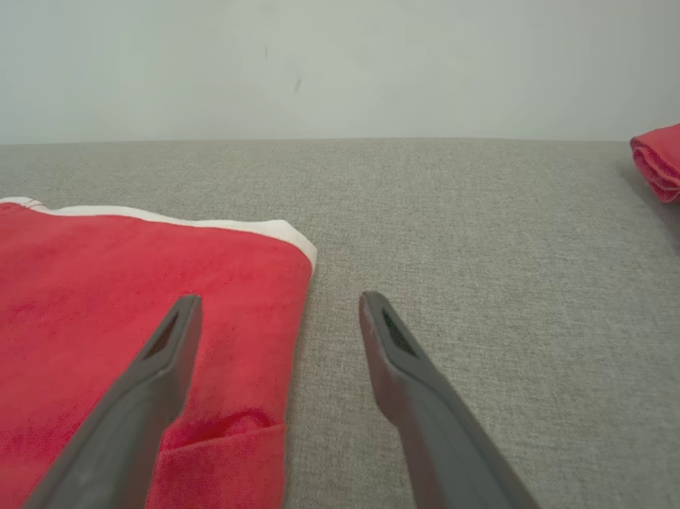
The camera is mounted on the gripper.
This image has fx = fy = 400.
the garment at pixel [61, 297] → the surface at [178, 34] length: 41.3 centimeters
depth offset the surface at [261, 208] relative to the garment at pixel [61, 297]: 11.8 centimeters
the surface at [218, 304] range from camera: 14.7 centimeters
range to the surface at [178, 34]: 44.9 centimeters
